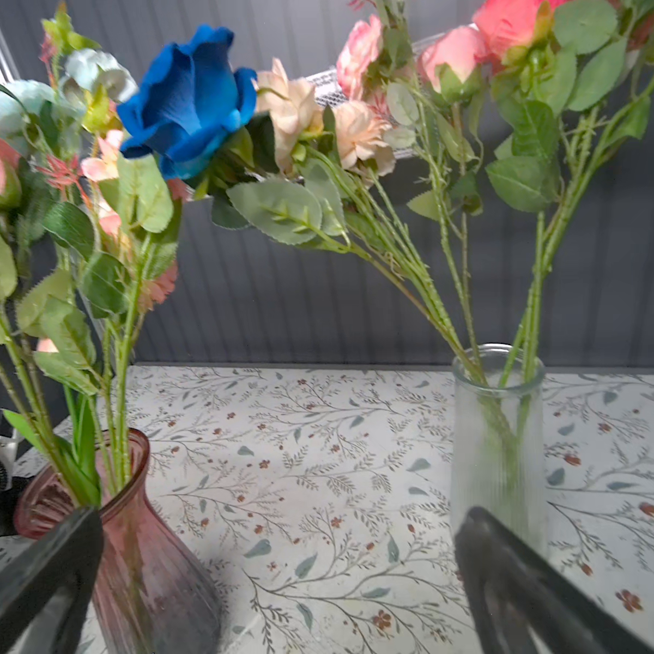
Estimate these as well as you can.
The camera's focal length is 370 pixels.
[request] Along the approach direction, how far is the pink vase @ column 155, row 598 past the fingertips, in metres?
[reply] Estimated 0.111 m.
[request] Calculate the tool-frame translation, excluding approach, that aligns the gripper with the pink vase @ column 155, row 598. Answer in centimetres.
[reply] The sideways and vertical offset from the gripper's axis to the pink vase @ column 155, row 598 is 10.0 cm to the left and 23.9 cm down.
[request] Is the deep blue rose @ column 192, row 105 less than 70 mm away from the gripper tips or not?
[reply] no
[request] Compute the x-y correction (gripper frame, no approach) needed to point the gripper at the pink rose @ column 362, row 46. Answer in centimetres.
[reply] Aligning the claw with the pink rose @ column 362, row 46 in gripper coordinates takes 7.8 cm to the right and 14.3 cm up.
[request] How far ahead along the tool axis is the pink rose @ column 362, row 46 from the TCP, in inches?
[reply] 12.9 in in the pointing direction.
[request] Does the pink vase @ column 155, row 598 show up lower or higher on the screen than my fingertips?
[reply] In the photo, the pink vase @ column 155, row 598 appears lower than the fingertips.
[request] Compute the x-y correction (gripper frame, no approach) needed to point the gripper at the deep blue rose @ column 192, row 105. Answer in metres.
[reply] The gripper should go 0.038 m to the left and 0.094 m up.
